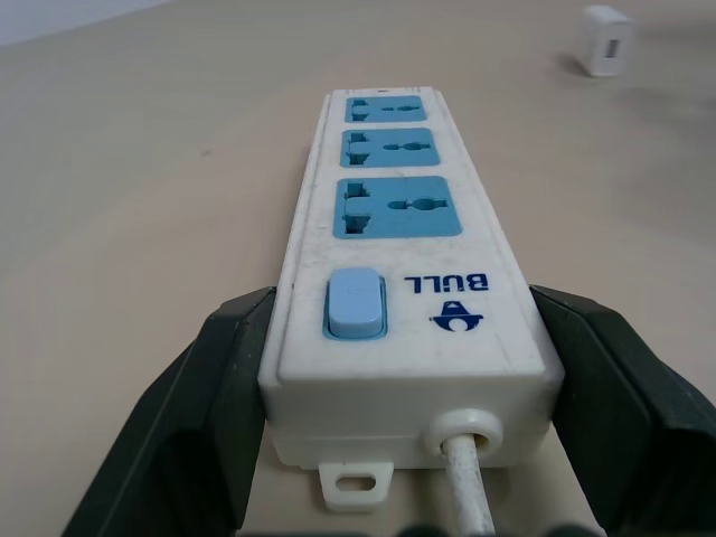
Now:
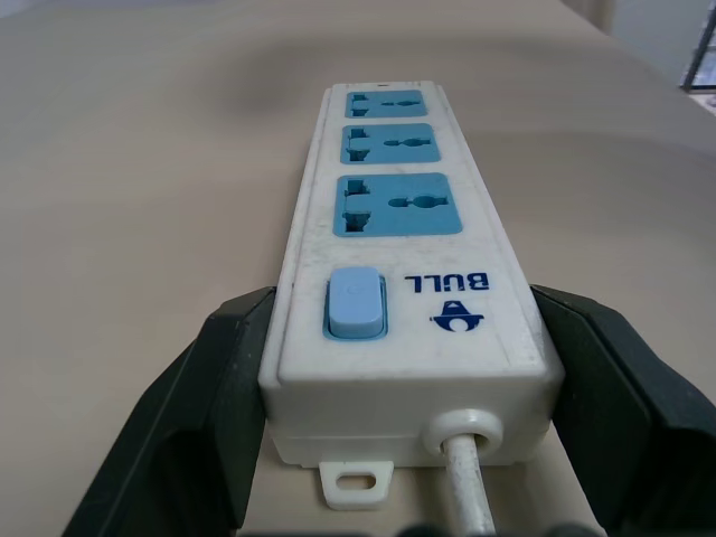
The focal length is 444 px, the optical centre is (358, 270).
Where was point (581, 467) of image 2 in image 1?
on the gripper
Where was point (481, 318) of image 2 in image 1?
moved
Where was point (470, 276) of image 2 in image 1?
moved
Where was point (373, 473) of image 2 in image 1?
moved
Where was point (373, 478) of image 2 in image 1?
moved
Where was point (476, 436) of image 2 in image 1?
on the gripper
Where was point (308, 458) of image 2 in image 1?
moved
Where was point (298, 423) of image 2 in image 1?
on the gripper
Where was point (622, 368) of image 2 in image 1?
on the gripper
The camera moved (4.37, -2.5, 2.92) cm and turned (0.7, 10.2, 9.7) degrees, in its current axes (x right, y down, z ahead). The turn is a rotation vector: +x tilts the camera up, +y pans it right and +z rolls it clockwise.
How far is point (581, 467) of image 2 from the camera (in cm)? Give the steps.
In image 1: it moves with the camera, so can't triangulate
Depth by eye ≈ 7.4 cm
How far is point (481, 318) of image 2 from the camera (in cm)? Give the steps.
In image 1: it moved, so can't triangulate
Depth by eye ≈ 8.6 cm
